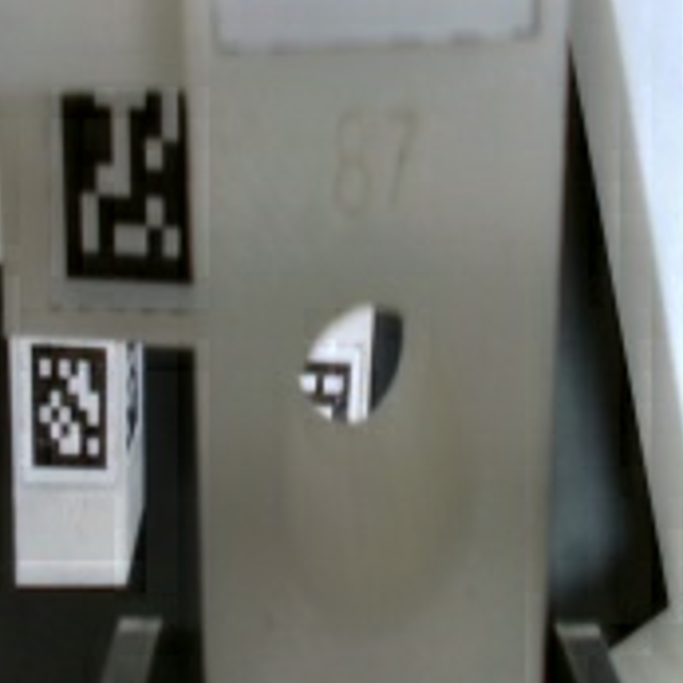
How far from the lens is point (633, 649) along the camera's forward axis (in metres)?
0.218

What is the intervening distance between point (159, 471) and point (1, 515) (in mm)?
52

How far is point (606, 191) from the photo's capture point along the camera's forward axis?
194mm

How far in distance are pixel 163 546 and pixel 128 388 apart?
0.049 m

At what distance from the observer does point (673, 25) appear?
17.3 centimetres

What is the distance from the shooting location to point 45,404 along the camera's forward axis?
0.163 metres

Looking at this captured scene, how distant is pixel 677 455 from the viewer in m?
0.203

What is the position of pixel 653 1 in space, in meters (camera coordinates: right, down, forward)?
(0.083, -0.051, 0.171)

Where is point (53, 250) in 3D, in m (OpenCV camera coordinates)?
(-0.041, -0.007, 0.088)

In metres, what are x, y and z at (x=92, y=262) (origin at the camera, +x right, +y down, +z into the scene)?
(-0.036, -0.006, 0.088)

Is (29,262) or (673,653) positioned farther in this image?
(673,653)

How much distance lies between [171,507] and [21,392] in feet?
0.183

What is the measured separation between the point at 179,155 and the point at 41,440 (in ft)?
0.332

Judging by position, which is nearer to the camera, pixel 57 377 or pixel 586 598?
pixel 57 377

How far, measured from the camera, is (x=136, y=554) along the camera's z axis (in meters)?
0.205

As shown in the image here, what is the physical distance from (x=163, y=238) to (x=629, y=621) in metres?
0.193

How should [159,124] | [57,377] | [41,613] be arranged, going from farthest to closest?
1. [41,613]
2. [57,377]
3. [159,124]

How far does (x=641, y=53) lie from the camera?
174 millimetres

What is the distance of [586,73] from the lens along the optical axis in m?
0.189

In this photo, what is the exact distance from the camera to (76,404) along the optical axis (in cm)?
16.4

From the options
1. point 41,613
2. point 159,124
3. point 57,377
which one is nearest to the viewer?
point 159,124

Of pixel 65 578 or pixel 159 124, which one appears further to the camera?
pixel 65 578

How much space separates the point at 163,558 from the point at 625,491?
0.507 ft
